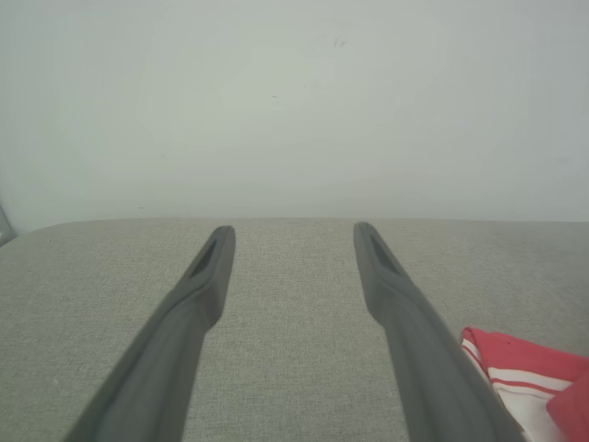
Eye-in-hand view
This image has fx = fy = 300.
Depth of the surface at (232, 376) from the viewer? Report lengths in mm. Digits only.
246

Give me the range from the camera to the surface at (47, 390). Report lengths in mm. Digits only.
233

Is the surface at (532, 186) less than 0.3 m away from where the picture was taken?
No.

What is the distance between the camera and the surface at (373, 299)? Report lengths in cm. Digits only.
8.2

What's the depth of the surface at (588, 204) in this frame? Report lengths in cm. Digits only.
68.9

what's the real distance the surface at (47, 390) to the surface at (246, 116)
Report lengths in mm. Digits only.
460

